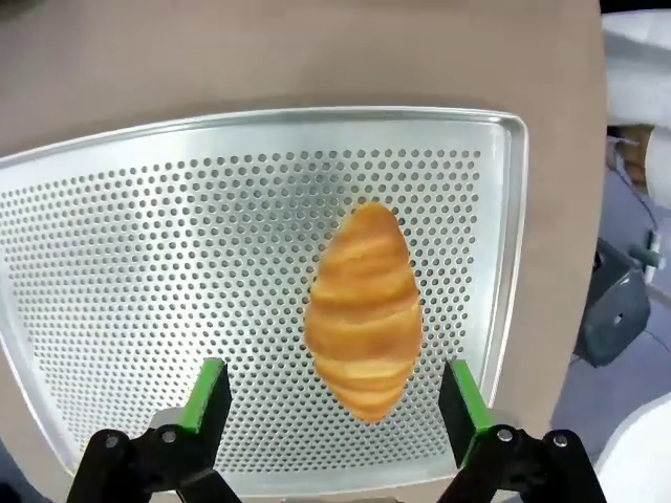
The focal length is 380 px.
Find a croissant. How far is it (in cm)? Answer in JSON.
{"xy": [362, 308], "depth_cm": 20.2}
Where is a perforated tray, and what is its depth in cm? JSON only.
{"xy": [137, 263], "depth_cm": 22.6}
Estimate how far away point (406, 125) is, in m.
0.211
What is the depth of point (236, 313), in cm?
24.3
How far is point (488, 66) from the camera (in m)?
0.204
